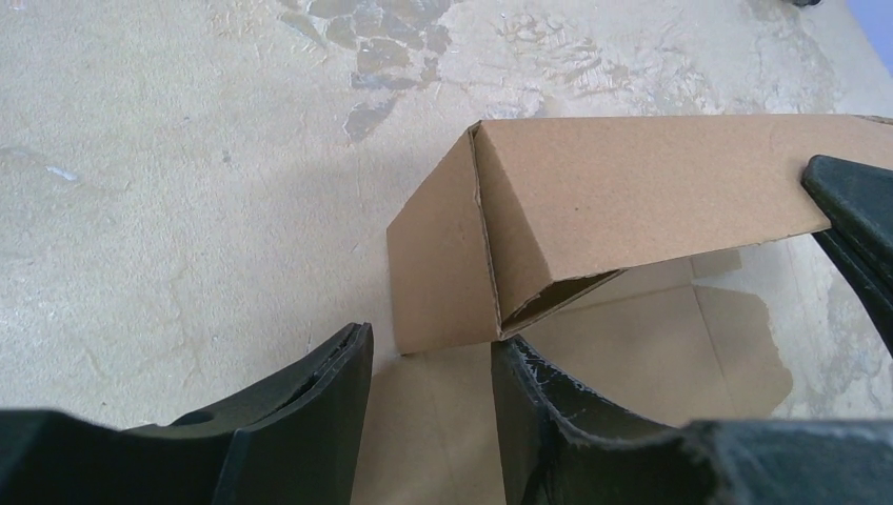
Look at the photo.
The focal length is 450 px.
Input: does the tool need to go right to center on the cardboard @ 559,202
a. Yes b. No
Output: a.
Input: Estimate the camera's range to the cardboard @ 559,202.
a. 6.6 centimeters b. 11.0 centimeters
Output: b.
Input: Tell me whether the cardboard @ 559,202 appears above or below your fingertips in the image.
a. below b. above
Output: b.
